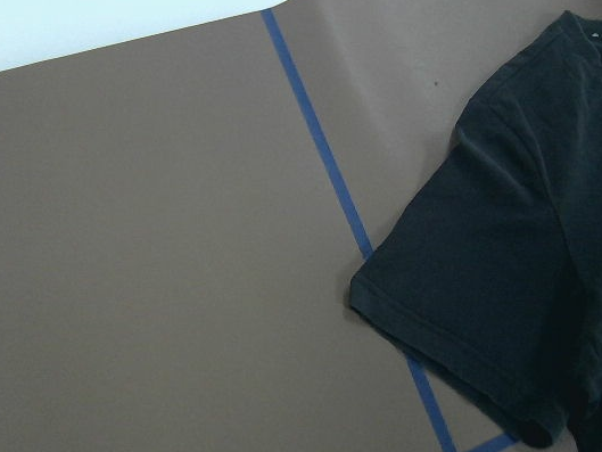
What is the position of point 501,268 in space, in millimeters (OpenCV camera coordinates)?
(161, 34, 422)

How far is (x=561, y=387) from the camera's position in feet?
1.298

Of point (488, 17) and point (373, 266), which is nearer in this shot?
point (373, 266)

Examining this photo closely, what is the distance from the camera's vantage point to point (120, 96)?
43.1 centimetres

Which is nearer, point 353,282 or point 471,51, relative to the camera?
point 353,282

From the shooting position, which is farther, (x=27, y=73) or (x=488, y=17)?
(x=488, y=17)

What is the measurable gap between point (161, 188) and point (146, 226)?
3.2 centimetres

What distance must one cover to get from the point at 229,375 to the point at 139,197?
0.150 meters

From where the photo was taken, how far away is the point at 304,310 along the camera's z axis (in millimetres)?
396

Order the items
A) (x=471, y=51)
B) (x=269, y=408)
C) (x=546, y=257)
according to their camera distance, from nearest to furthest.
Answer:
(x=269, y=408) → (x=546, y=257) → (x=471, y=51)

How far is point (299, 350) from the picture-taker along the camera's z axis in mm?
387

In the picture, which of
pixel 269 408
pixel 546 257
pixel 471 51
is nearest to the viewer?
pixel 269 408

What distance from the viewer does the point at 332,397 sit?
379 millimetres

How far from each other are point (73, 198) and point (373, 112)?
0.822 feet

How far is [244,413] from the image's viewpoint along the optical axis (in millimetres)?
370

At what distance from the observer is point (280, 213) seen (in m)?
0.416

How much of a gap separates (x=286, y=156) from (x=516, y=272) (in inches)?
8.19

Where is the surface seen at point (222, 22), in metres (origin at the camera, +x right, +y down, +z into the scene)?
(-0.068, -0.177, 0.462)

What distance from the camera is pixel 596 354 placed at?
40.2 centimetres

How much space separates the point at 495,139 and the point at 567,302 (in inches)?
5.81

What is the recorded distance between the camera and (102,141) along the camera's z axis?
418 millimetres

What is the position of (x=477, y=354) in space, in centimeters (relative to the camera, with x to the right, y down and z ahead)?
(13.4, 9.8, 39.8)

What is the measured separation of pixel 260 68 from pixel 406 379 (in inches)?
10.99
